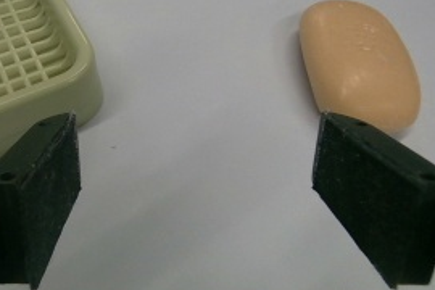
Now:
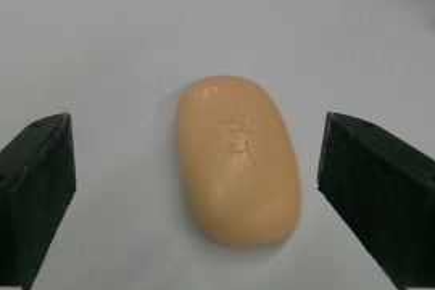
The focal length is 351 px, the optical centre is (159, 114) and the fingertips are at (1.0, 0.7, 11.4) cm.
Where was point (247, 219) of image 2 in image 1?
[375, 104]
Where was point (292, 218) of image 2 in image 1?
[413, 110]
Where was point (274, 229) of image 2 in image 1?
[400, 116]
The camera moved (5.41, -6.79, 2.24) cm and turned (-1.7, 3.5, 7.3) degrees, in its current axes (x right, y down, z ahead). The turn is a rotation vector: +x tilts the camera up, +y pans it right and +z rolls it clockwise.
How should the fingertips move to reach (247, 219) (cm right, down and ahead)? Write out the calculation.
Same point in image 1: (375, 104)
Lens distortion: small
Corrected for the turn = (375, 104) rotated by (1.7, -3.5, -7.3) degrees = (343, 69)
Disparity in y = 69 − 219 = -150 px
Pixels from centre = 69 − 114 = -45 px
Depth = (focal length × move down − pixels from centre × move ahead) ÷ disparity = (351 × (-6.79) − (-45) × 2.24) ÷ (-150) = (-2383.29 − (-100.8)) ÷ (-150) = -2282.49 ÷ (-150) = 15.2 cm
Right of the camera = (x − centre x) × depth ÷ focal length = (247 − 159) × 15.2 ÷ 351 = 3.8 cm
Down from the camera = (y − centre y) × depth ÷ focal length = (219 − 114) × 15.2 ÷ 351 = 4.5 cm
Offset = (right, down, depth) − fingertips = (3.8, 4.5, 15.2) − (1.0, 0.7, 11.4) = (2.8, 3.8, 3.8) cm
Between the fingers? no
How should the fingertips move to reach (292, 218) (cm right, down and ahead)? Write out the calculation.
Same point in image 1: (413, 110)
Lens distortion: small
Corrected for the turn = (413, 110) rotated by (1.7, -3.5, -7.3) degrees = (379, 70)
Disparity in y = 70 − 218 = -148 px
Pixels from centre = 70 − 114 = -44 px
Depth = (focal length × move down − pixels from centre × move ahead) ÷ disparity = (351 × (-6.79) − (-44) × 2.24) ÷ (-148) = (-2383.29 − (-98.56)) ÷ (-148) = -2284.73 ÷ (-148) = 15.4 cm
Right of the camera = (x − centre x) × depth ÷ focal length = (292 − 159) × 15.4 ÷ 351 = 5.8 cm
Down from the camera = (y − centre y) × depth ÷ focal length = (218 − 114) × 15.4 ÷ 351 = 4.6 cm
Offset = (right, down, depth) − fingertips = (5.8, 4.6, 15.4) − (1.0, 0.7, 11.4) = (4.8, 3.9, 4.0) cm
Between the fingers? no
